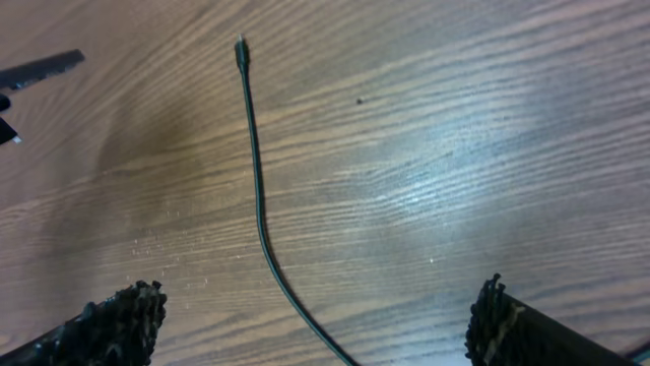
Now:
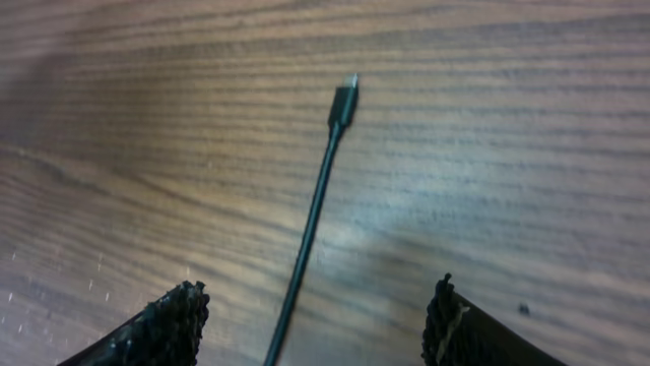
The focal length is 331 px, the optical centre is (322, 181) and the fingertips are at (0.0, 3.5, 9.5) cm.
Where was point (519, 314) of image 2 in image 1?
[358, 104]
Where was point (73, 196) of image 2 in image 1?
[139, 178]
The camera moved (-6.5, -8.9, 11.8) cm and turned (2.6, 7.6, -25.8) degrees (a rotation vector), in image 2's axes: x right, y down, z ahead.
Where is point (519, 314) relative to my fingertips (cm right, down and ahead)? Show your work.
In image 1: (358, 104)
Lens distortion: small
Corrected for the turn = (358, 104) rotated by (-2.6, -7.6, 25.8) degrees = (341, 133)
Disparity in y = 133 - 314 = -181 px
Pixels from centre = 133 - 181 = -48 px
Depth = (focal length * move down - pixels from centre * move ahead) / disparity = (331 * (-8.9) - (-48) * 11.8) / (-181) = (-2945.9 - (-566.4)) / (-181) = -2379.5 / (-181) = 13.1 cm
Right of the camera = (x - centre x) * depth / focal length = (519 - 322) * 13.1 / 331 = 7.8 cm
Down from the camera = (y - centre y) * depth / focal length = (314 - 181) * 13.1 / 331 = 5.3 cm
Offset = (right, down, depth) - fingertips = (7.8, 5.3, 13.1) - (0.0, 3.5, 9.5) = (7.8, 1.8, 3.6) cm
Between the fingers? no
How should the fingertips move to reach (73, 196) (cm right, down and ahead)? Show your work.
In image 1: (139, 178)
Lens distortion: small
Corrected for the turn = (139, 178) rotated by (-2.6, -7.6, 25.8) degrees = (98, 97)
Disparity in y = 97 - 196 = -99 px
Pixels from centre = 97 - 181 = -84 px
Depth = (focal length * move down - pixels from centre * move ahead) / disparity = (331 * (-8.9) - (-84) * 11.8) / (-99) = (-2945.9 - (-991.2)) / (-99) = -1954.7 / (-99) = 19.7 cm
Right of the camera ≈ -15.0 cm
Down from the camera ≈ 0.9 cm
Offset = (right, down, depth) - fingertips = (-15.0, 0.9, 19.7) - (0.0, 3.5, 9.5) = (-15.0, -2.6, 10.2) cm
Between the fingers? no
